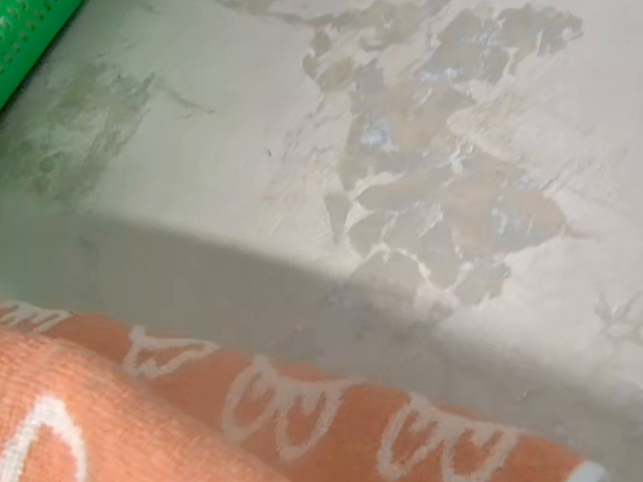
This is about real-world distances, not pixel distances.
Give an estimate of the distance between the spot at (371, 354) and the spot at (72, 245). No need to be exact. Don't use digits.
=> One hundred seventy-two millimetres.
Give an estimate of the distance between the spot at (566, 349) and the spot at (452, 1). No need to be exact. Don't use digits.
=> One hundred sixty-seven millimetres.
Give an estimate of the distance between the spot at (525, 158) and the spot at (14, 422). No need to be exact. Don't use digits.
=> One hundred seventy-seven millimetres.
